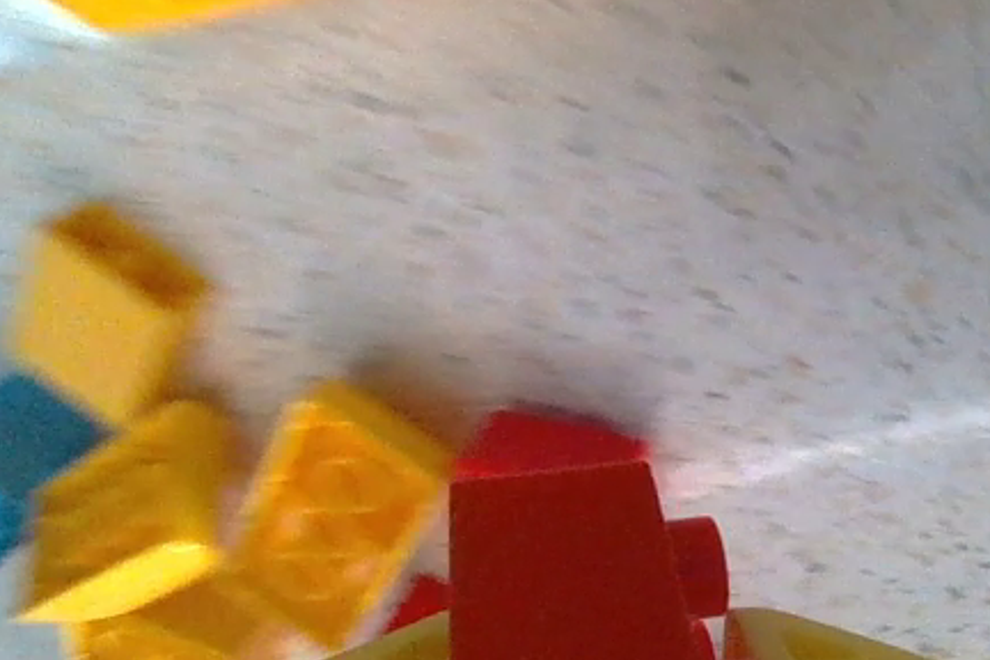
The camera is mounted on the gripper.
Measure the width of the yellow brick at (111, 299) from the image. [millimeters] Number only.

34

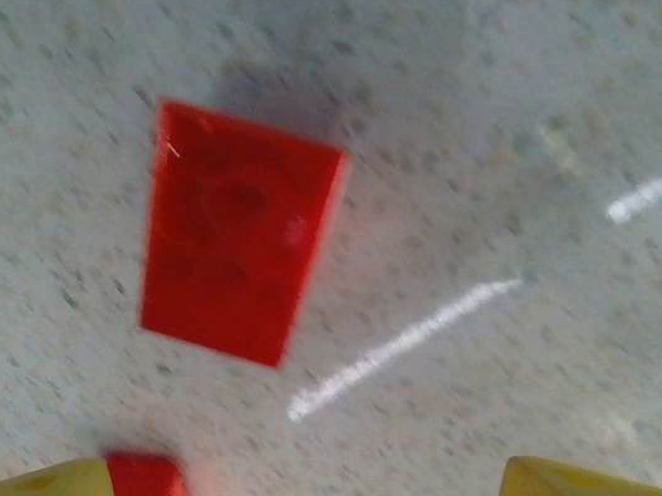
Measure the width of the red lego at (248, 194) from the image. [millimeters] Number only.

31

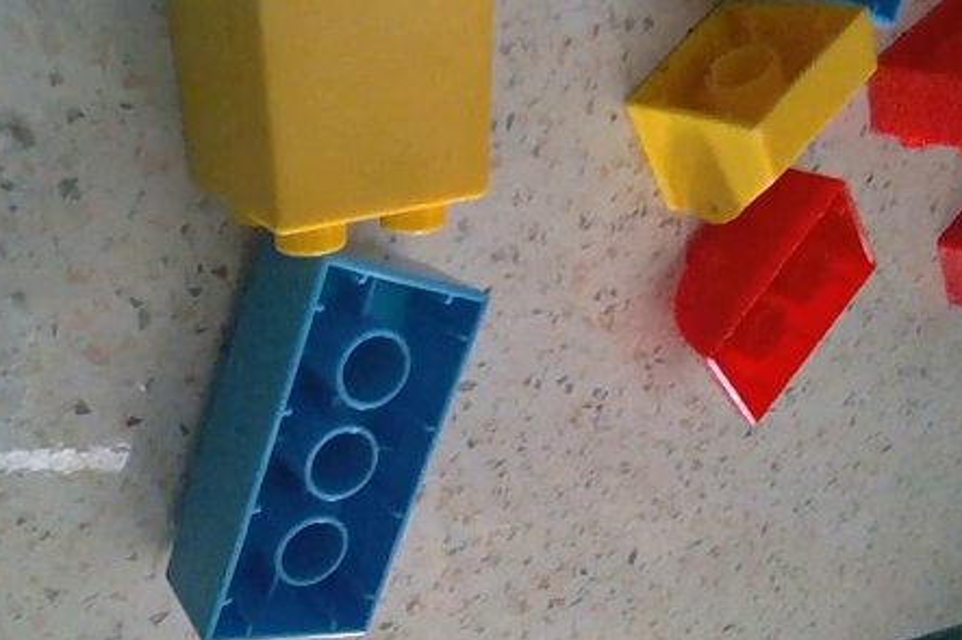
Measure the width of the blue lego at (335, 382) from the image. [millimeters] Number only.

36

